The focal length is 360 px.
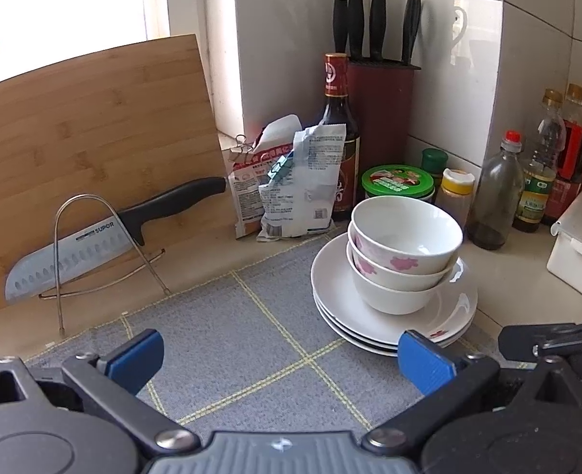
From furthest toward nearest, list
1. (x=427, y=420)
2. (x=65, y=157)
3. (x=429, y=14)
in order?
(x=429, y=14)
(x=65, y=157)
(x=427, y=420)

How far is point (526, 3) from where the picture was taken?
35.0 centimetres

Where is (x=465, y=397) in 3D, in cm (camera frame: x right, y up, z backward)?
(4.3, -3.8, -7.4)

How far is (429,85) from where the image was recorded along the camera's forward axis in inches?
19.78

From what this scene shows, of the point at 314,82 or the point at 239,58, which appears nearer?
the point at 239,58

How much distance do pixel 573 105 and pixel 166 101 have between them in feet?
2.07

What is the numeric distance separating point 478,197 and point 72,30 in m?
0.68

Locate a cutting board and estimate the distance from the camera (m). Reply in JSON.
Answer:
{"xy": [77, 154], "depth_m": 0.346}

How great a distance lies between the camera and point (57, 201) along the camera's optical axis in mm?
339

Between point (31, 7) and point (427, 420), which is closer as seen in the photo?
point (427, 420)

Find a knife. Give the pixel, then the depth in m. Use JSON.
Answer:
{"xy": [92, 246], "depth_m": 0.359}

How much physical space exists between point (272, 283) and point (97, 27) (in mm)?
504

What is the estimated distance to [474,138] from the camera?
0.47 metres

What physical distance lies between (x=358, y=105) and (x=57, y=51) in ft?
1.61

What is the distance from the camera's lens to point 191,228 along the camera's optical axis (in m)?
0.42

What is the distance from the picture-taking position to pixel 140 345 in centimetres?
12.0

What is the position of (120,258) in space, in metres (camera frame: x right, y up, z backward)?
(-0.197, -0.024, -0.383)

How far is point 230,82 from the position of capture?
0.50m

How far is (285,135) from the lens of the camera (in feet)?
1.65
